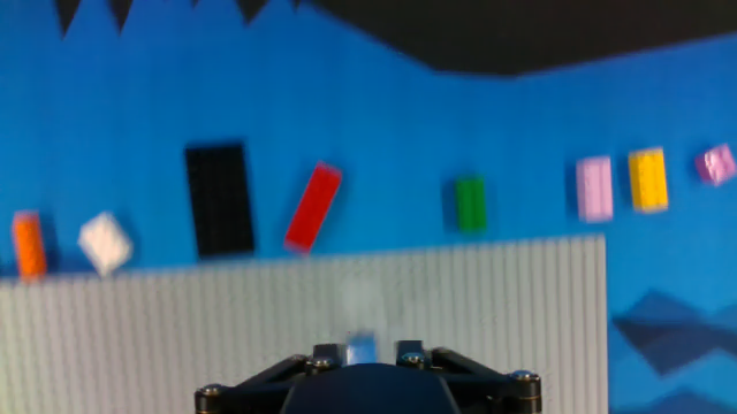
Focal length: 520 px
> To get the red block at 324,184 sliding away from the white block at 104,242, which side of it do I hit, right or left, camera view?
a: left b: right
a
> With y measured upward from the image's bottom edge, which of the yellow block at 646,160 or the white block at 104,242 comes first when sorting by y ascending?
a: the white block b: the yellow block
a
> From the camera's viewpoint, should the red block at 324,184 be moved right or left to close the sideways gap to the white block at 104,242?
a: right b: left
b
